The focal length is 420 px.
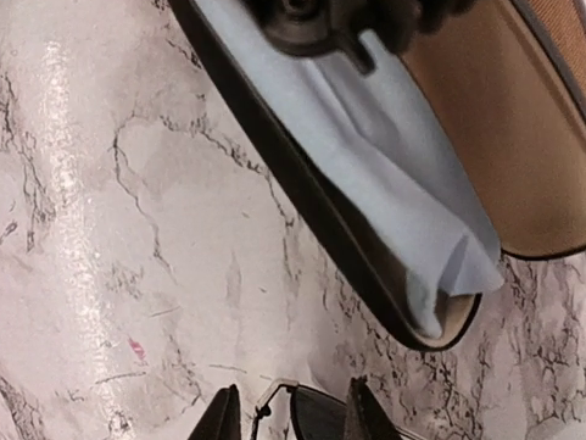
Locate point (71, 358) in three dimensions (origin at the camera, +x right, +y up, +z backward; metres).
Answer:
(-0.088, -0.057, -0.146)

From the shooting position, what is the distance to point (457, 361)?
0.538 ft

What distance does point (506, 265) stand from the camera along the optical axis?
0.165 m

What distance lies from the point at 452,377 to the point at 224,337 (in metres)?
0.097

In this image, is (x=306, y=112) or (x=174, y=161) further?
(x=174, y=161)

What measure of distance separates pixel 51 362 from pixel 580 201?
198mm

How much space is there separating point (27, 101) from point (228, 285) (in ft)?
0.360

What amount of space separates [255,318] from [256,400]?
0.112 feet

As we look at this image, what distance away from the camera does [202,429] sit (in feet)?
0.248

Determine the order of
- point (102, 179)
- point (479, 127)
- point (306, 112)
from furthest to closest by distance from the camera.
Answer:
point (102, 179) → point (479, 127) → point (306, 112)

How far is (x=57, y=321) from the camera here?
145 millimetres

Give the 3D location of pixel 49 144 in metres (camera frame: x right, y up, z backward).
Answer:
(-0.095, 0.028, -0.143)

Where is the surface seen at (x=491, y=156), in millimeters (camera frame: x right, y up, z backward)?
(64, 20, -125)

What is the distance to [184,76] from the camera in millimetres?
149

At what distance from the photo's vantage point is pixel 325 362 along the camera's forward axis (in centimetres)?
15.8

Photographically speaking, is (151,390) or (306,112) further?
(151,390)

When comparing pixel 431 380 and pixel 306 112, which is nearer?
pixel 306 112

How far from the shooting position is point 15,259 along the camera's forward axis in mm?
143

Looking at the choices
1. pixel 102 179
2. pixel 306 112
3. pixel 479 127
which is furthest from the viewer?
pixel 102 179

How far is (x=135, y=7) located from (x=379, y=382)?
18.0cm

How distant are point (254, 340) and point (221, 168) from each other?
0.065 metres

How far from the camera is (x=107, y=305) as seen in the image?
0.148 m

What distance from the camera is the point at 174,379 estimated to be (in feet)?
0.496
